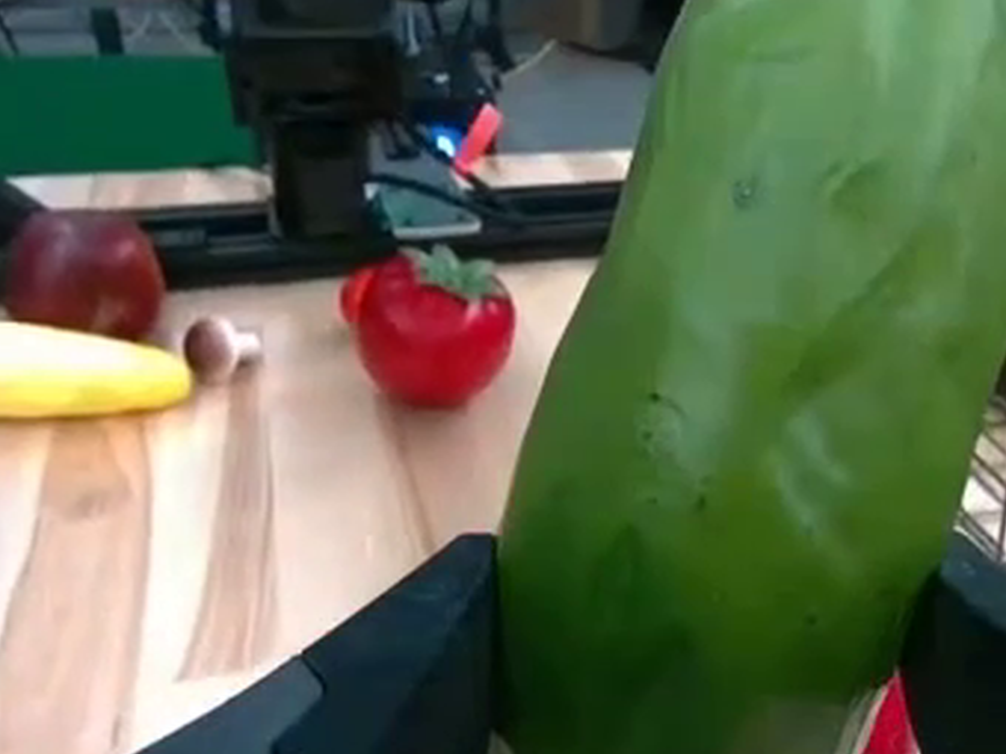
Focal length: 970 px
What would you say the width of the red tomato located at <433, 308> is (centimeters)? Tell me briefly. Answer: I'd estimate 6.8 cm.
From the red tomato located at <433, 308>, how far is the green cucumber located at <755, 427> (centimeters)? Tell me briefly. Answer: Approximately 33.8 cm.
